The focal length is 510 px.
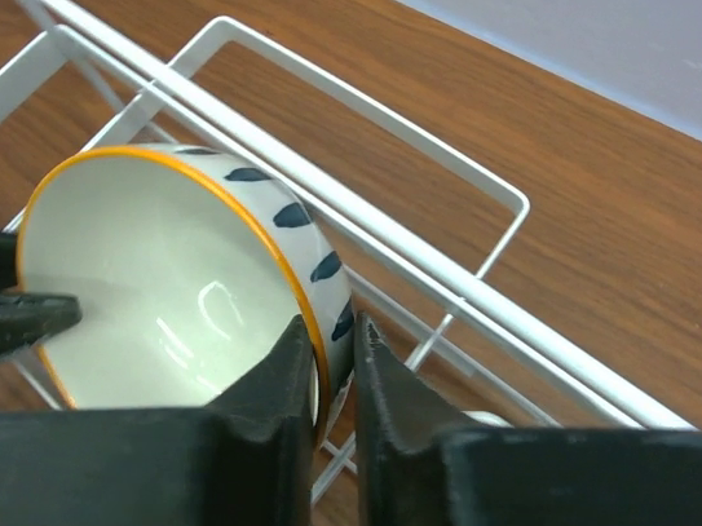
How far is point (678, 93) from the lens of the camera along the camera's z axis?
0.25m

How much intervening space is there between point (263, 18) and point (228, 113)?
0.23 meters

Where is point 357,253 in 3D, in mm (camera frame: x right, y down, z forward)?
(3, -5, 257)

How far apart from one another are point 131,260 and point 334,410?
9.0cm

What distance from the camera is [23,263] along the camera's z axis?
15.8 centimetres

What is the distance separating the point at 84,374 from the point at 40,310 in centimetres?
3.2

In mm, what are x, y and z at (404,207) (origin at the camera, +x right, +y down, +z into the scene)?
(27, -29, 263)

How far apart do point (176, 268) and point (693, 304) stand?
225 millimetres

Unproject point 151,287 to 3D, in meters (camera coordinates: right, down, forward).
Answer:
(-0.070, 0.009, 0.176)

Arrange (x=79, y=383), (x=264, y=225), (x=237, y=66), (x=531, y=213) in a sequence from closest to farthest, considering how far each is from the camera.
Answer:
(x=264, y=225) < (x=79, y=383) < (x=531, y=213) < (x=237, y=66)

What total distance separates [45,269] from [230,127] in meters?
0.09

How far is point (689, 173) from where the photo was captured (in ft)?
0.83

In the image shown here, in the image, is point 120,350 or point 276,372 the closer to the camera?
point 276,372

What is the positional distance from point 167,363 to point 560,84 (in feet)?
0.80

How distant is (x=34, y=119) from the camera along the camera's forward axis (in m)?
0.31

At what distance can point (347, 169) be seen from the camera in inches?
10.79

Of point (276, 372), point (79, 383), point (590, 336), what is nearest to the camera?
point (276, 372)

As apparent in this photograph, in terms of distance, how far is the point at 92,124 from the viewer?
0.990ft

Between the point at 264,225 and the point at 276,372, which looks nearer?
the point at 276,372

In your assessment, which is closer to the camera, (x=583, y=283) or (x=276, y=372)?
(x=276, y=372)

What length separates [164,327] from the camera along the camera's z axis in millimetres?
180

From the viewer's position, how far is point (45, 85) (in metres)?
0.32

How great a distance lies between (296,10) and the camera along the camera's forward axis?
0.32 meters
